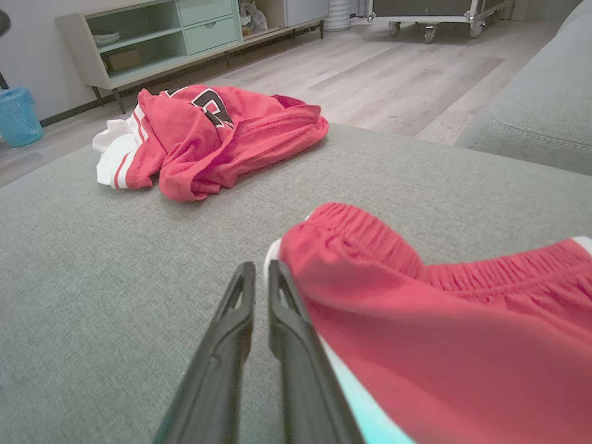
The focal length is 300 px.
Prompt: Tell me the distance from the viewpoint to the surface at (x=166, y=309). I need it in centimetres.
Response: 17

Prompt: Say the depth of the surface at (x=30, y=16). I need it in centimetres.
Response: 144

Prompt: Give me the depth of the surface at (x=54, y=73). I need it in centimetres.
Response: 161

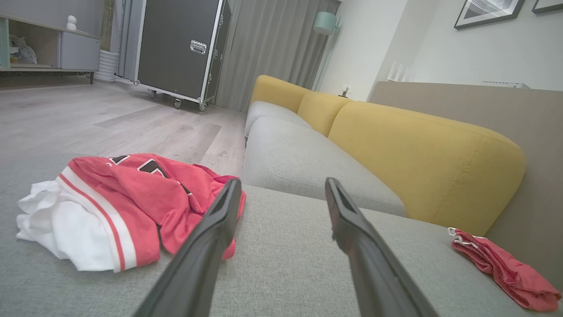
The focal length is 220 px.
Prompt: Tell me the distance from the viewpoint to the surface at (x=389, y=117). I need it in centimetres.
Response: 110

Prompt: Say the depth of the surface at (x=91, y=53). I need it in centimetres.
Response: 203

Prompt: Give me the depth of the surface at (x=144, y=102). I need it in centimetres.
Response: 219

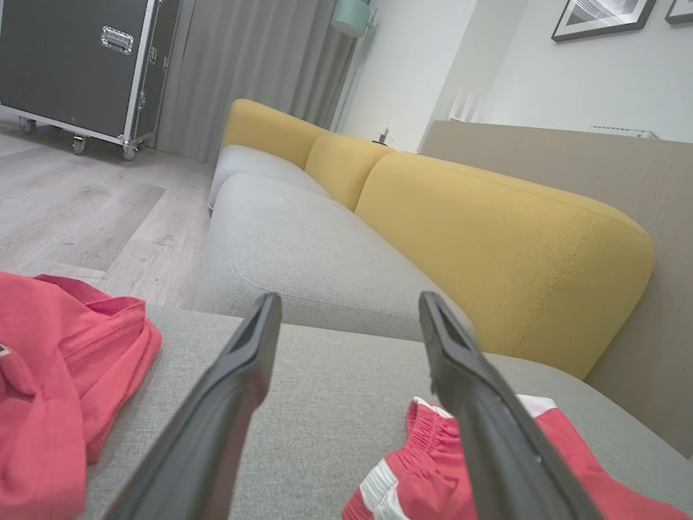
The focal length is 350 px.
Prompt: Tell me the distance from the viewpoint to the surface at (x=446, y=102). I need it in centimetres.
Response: 186

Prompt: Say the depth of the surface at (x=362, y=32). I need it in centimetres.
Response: 288

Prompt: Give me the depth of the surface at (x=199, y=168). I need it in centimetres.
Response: 293

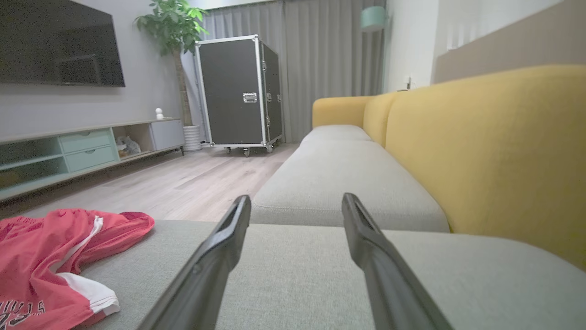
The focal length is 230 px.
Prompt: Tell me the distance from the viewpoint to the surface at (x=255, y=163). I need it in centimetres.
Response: 245

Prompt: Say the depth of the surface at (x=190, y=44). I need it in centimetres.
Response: 283

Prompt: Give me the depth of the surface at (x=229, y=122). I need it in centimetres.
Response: 267

